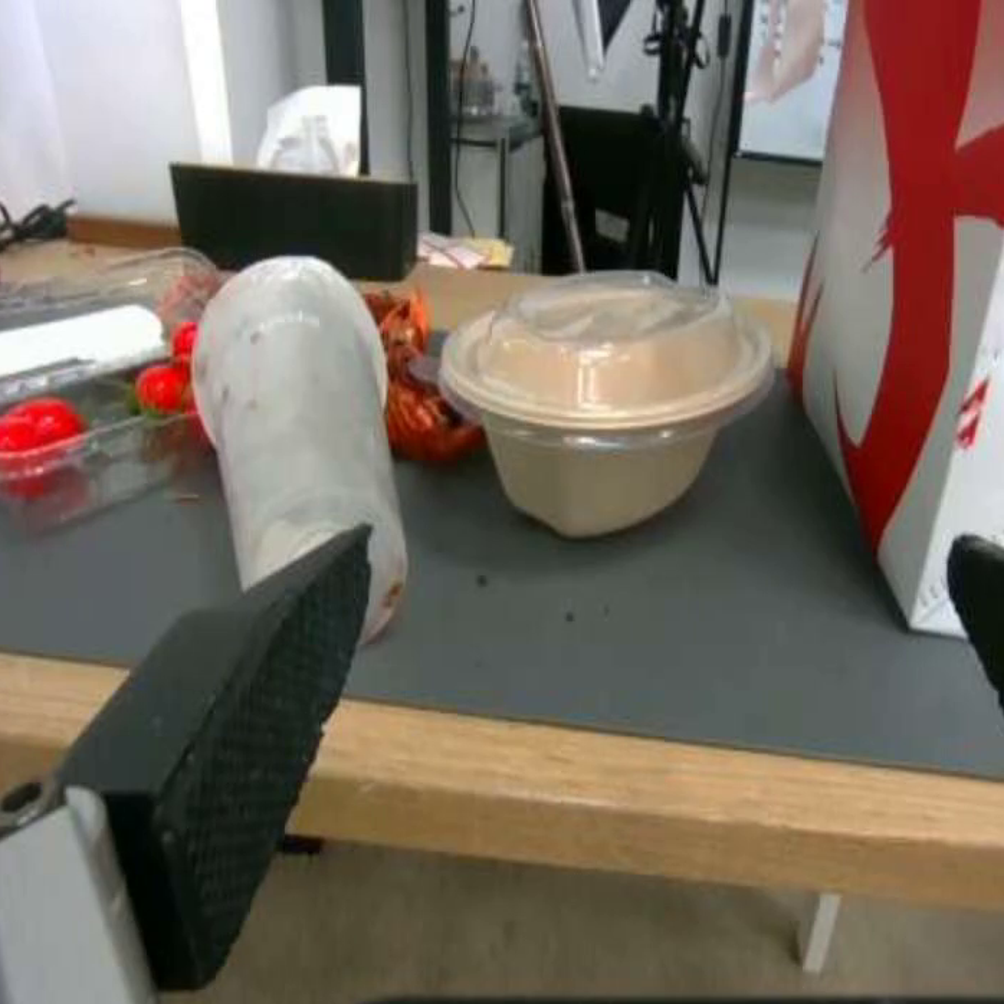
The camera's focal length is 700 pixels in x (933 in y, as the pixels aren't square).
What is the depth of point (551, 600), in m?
0.312
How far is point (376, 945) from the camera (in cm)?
108.6
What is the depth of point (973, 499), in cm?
27.7
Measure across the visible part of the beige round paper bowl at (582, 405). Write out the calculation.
Actual size ≈ 14.3 cm
Opposite edges: (495, 459), (734, 312)
Size in pixels = sqrt((734 - 495)^2 + (459 - 312)^2) = 281 px
